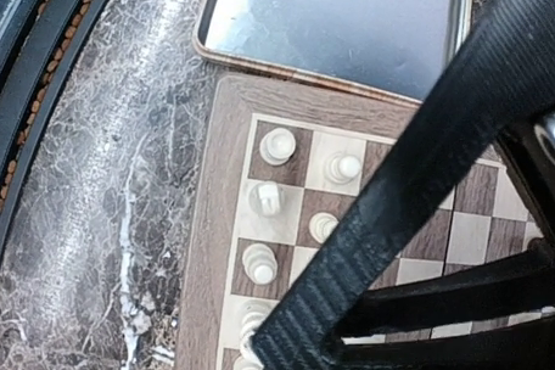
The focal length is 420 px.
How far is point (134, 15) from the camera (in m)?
0.22
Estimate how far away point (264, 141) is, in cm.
21.2
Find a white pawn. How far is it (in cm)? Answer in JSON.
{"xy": [258, 261], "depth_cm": 20.8}
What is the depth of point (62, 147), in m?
0.21
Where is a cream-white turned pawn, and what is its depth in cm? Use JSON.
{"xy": [342, 167], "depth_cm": 22.0}
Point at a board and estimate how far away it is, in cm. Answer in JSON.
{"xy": [483, 224], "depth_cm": 23.9}
